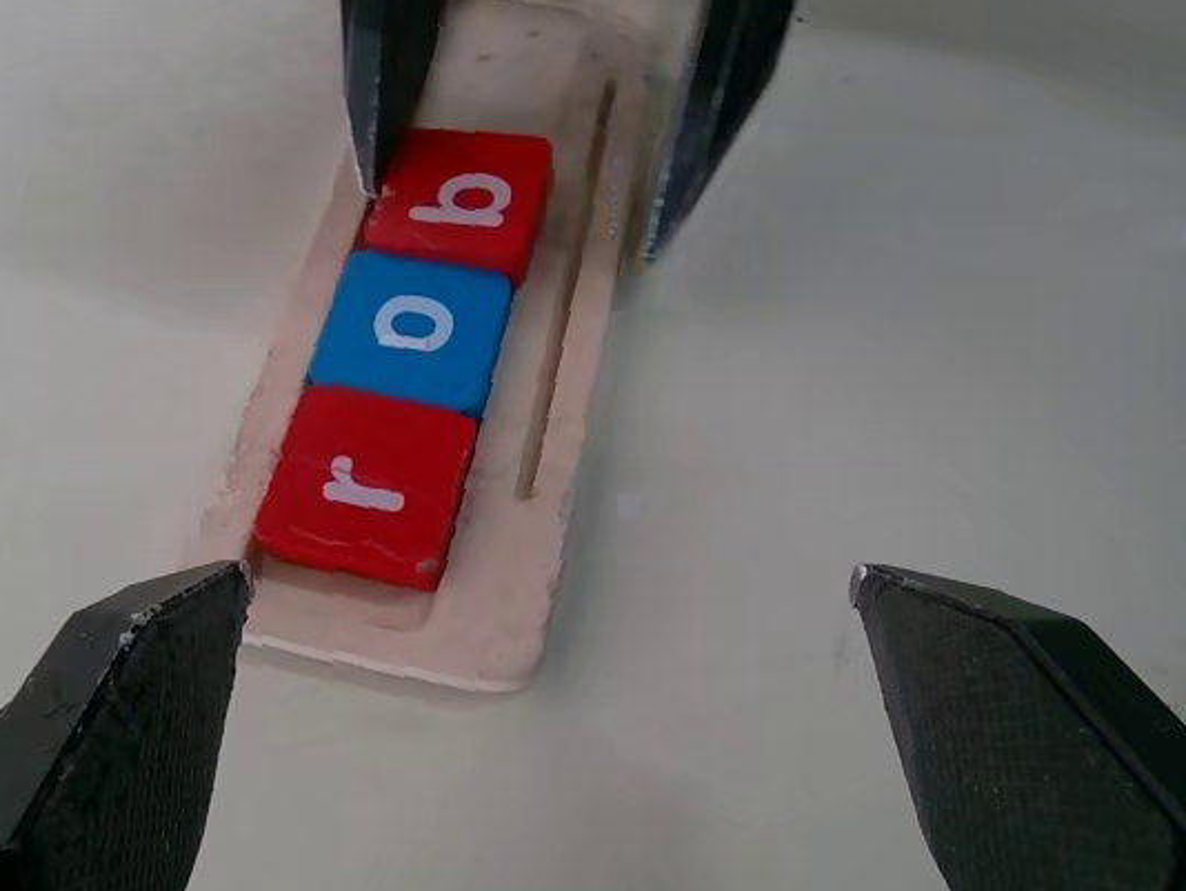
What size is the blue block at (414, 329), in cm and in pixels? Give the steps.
Real size ~ 3.2 cm
Opposite edges: (332, 313), (498, 347)
Apparent size = sqrt((498 - 332)**2 + (347 - 313)**2) = 169 px
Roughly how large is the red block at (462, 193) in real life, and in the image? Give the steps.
Real size ~ 3.3 cm
Opposite edges: (387, 174), (542, 215)
Apparent size = sqrt((542 - 387)**2 + (215 - 174)**2) = 160 px
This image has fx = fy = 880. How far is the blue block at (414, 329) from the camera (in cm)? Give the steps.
Distance from the camera = focal length * real size / apparent size = 880 * 3.2 / 169 = 16.7 cm
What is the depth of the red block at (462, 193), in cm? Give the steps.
Distance from the camera = focal length * real size / apparent size = 880 * 3.3 / 160 = 18.1 cm
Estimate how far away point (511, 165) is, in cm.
17.6
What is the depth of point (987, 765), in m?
0.076
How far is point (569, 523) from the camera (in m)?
0.154
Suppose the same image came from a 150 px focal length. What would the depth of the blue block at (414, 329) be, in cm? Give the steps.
Distance from the camera = focal length * real size / apparent size = 150 * 3.2 / 169 = 2.8 cm
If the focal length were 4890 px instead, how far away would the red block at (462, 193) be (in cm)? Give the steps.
Distance from the camera = focal length * real size / apparent size = 4890 * 3.3 / 160 = 100.9 cm
